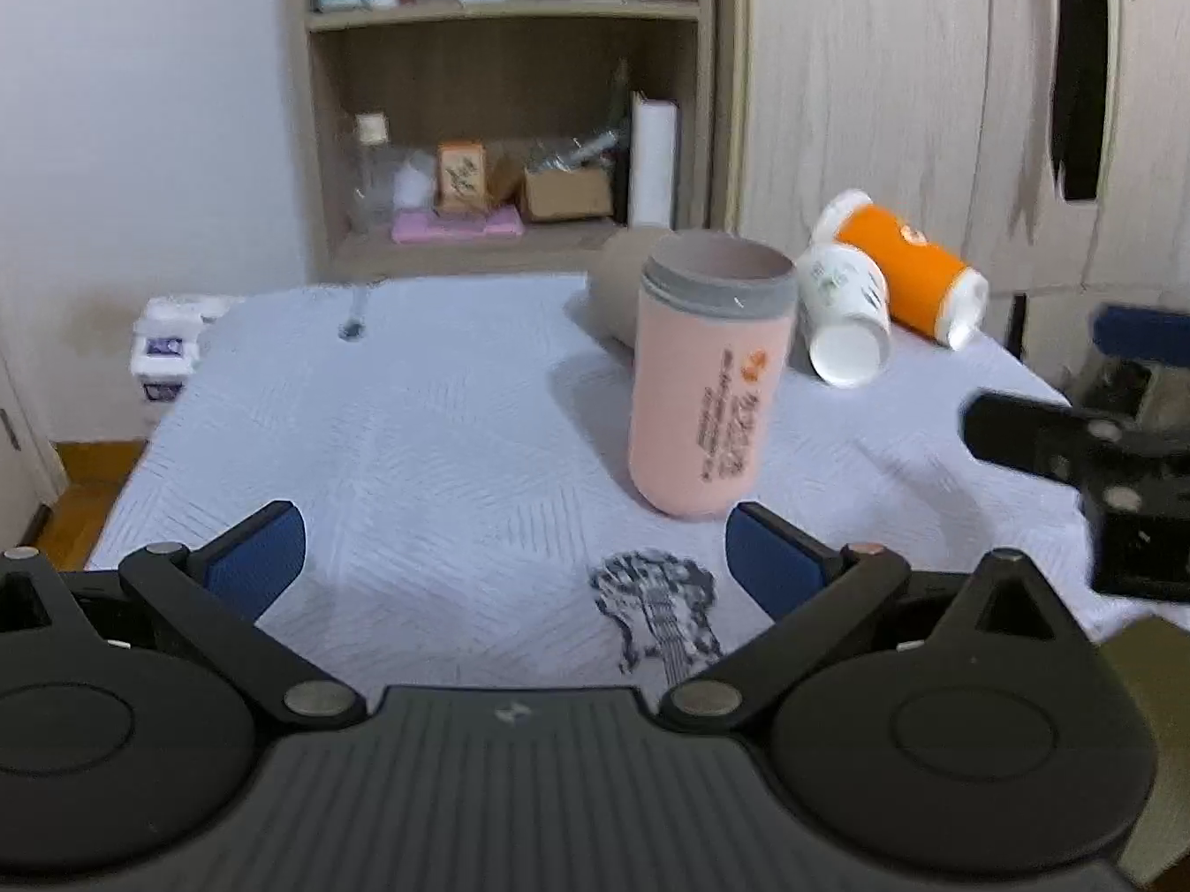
<question>the pink cup at (718, 296) vs the orange paper cup at (939, 296), which is further away
Answer in a sentence.</question>
<answer>I'd go with the orange paper cup.</answer>
<question>Give me the width of the pink cup at (718, 296), please. (in mm) Tell me briefly.</question>
<answer>Just about 56 mm.</answer>
<question>Tell me the distance from the viewpoint to the white paper cup at (841, 284). (in mm) Tell me briefly.</question>
<answer>About 374 mm.</answer>
<question>The pink cup at (718, 296) — real length? (in mm) Tell me briefly.</question>
<answer>Looks like 121 mm.</answer>
